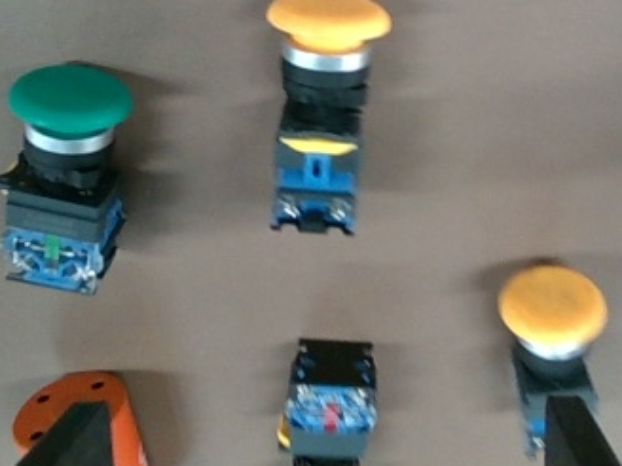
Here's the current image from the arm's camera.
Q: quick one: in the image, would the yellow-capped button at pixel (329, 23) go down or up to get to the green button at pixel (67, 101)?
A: down
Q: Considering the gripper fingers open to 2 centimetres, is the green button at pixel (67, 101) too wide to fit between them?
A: yes
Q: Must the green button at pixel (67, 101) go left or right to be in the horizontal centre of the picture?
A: right
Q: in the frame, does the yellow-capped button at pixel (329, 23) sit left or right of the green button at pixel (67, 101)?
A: right
